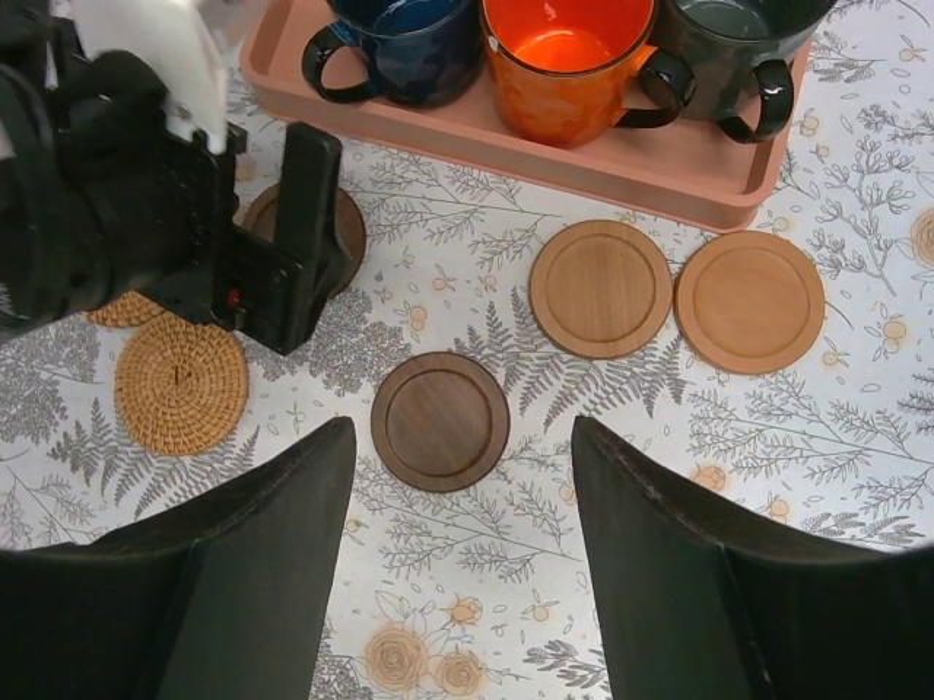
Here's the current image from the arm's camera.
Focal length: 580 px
Measured against the small woven coaster seen at (132,309), does the tray seen at (679,171) sit left or right in the frame?

Right

With fingers that open to 200 mm, is the dark brown coaster seen at (440,419) too wide for the gripper to close around it? (Y/N)

N

As the camera sees it, how much left or right, up or down, and forward or back does the tray seen at (679,171) need to travel to get to the dark brown coaster seen at (440,419)?

150 mm to the left; 156 mm down; 11 mm forward

Which way does the small woven coaster seen at (132,309) have to go in the picture to reach the dark brown coaster seen at (440,419)? Up or down?

Down

